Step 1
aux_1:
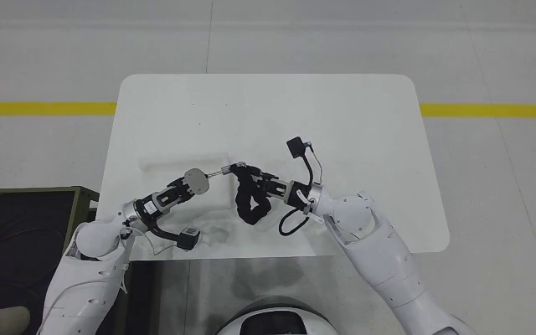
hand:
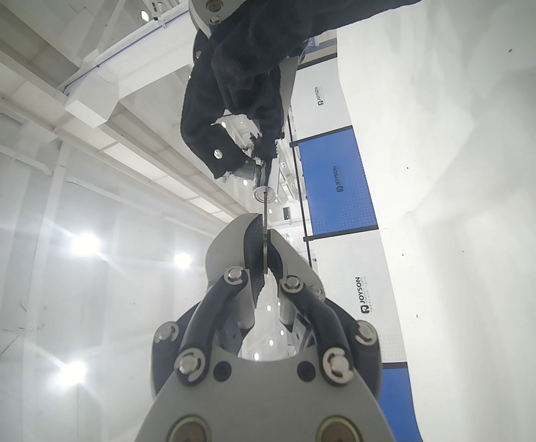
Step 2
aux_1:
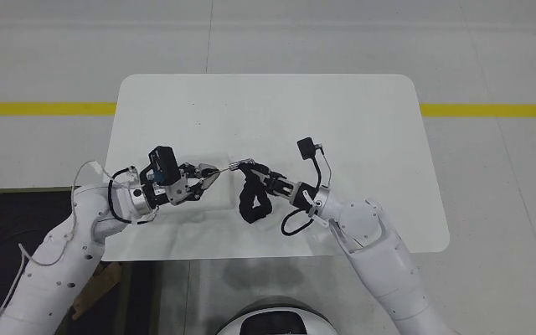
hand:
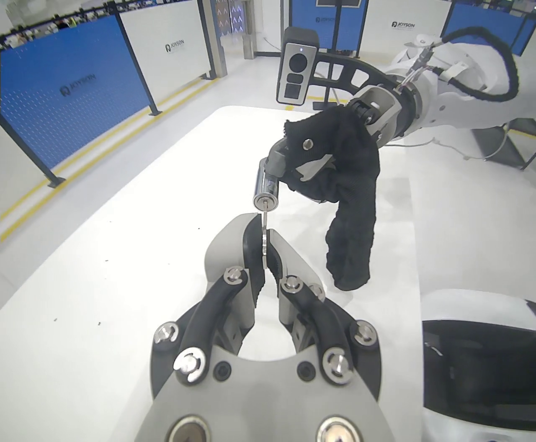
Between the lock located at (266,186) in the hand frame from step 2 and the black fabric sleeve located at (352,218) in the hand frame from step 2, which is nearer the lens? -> The lock is closer.
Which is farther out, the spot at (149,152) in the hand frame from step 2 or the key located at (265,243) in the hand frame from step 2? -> I'd go with the spot at (149,152) in the hand frame from step 2.
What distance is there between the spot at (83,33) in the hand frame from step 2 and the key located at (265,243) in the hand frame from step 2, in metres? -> Around 2.99 metres.
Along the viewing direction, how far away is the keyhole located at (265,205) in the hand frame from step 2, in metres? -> 0.14 metres or so.
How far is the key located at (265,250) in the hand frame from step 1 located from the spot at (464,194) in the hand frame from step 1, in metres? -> Looks like 0.20 metres.
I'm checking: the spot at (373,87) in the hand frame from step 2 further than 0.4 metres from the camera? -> No
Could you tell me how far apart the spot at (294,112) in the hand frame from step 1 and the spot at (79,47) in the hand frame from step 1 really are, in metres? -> 4.54 metres or so.
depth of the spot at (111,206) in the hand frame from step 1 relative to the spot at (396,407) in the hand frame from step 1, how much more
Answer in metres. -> Estimated 2.33 metres.
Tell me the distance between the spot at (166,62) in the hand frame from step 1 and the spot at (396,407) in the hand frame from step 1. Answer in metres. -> About 6.24 metres, straight-line.
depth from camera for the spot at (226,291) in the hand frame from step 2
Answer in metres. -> It's roughly 0.09 metres from the lens.
